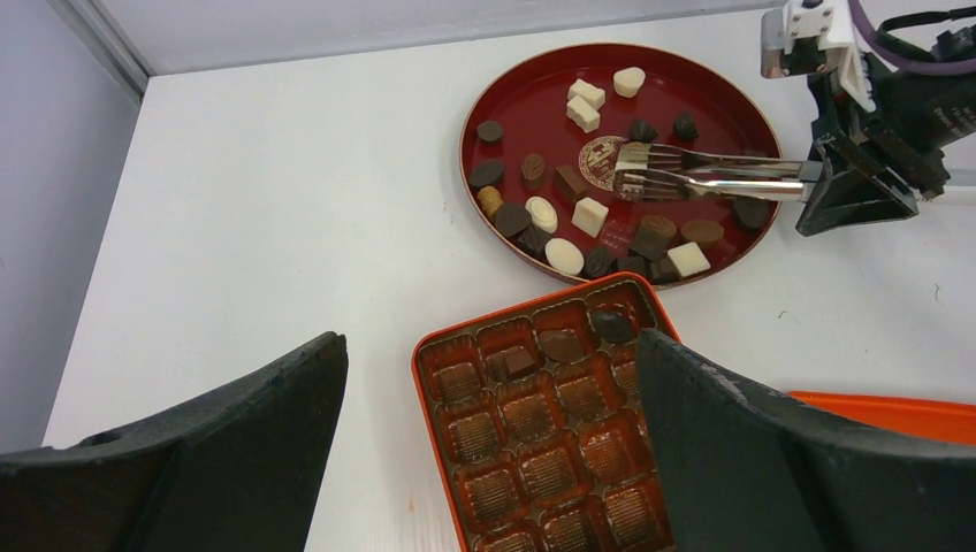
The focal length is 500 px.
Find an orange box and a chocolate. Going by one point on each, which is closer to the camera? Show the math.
Orange box: at (540, 439), depth: about 36.3 cm
Chocolate: at (486, 175), depth: about 46.7 cm
Depths: 36.3 < 46.7
Closer: orange box
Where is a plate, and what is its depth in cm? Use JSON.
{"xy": [519, 102], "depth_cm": 52.6}
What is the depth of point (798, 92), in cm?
53.2
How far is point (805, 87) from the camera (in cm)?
53.4
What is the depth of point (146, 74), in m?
0.587
